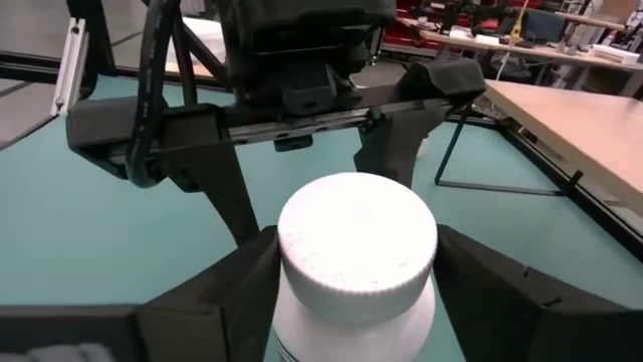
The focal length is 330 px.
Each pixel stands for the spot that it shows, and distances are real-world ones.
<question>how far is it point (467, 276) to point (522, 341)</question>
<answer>about 2.0 centimeters</answer>
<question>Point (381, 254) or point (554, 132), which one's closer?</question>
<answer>point (381, 254)</answer>
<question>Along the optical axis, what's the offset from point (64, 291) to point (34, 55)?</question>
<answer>about 31.8 centimeters</answer>
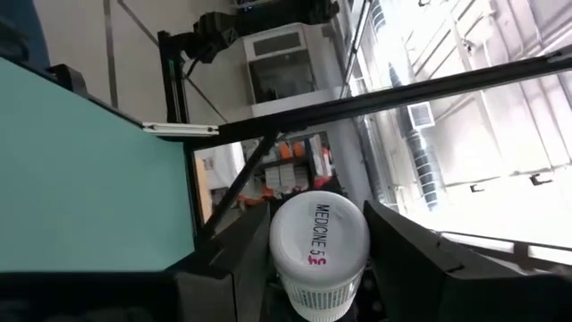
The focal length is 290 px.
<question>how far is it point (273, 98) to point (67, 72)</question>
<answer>about 498.1 centimeters</answer>
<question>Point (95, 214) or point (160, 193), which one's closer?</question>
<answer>point (95, 214)</answer>
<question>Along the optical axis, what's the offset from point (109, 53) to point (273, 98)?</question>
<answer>about 333.6 centimeters</answer>
